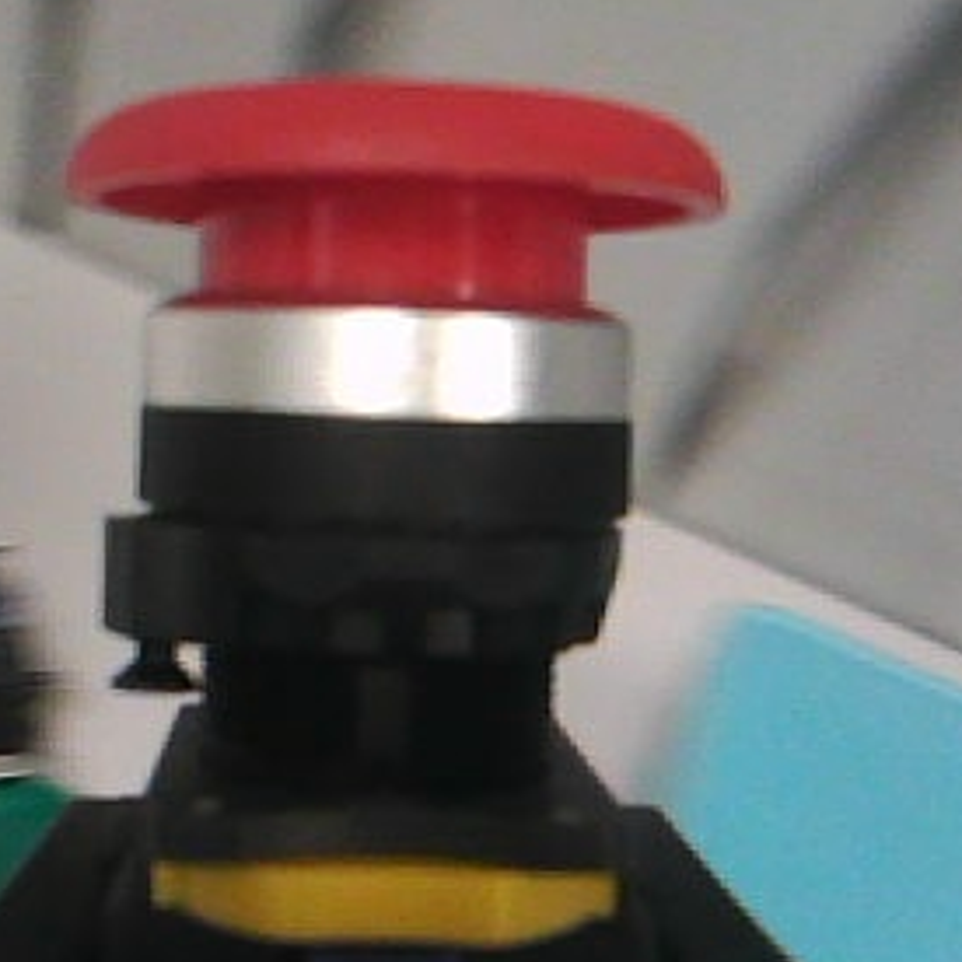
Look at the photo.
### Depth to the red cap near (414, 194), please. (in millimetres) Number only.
93

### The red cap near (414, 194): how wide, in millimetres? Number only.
12

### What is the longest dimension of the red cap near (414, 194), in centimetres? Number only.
3.7

